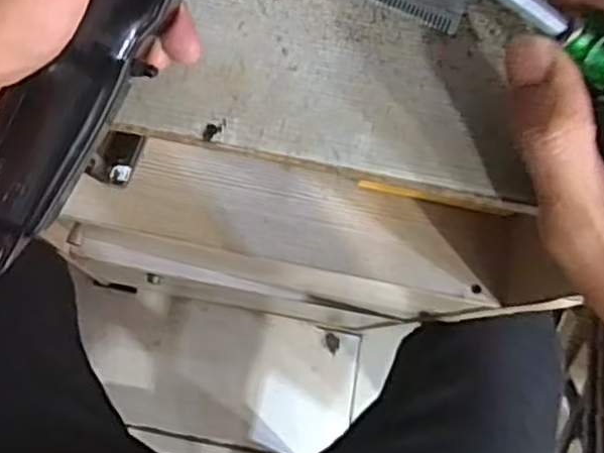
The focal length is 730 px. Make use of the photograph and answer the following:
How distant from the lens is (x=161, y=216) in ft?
1.753

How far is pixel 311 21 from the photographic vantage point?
0.284 metres

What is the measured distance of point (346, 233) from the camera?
1.809 feet

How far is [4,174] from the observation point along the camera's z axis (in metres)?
0.248

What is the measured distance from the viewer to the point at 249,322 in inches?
45.19

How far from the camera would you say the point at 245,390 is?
44.70 inches

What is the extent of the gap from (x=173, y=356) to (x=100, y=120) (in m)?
0.916

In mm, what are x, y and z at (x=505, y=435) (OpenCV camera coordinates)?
(155, 158, 629)

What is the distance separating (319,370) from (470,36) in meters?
0.910

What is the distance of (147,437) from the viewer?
1103mm

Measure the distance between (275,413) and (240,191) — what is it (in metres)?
0.662

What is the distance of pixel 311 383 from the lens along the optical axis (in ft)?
3.767

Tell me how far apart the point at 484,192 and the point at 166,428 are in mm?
923

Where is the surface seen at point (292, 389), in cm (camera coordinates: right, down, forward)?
(-2.0, 23.6, 114.4)

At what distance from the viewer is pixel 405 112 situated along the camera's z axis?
28.2 cm

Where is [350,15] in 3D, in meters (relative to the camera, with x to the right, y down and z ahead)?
(0.019, -0.084, 0.286)
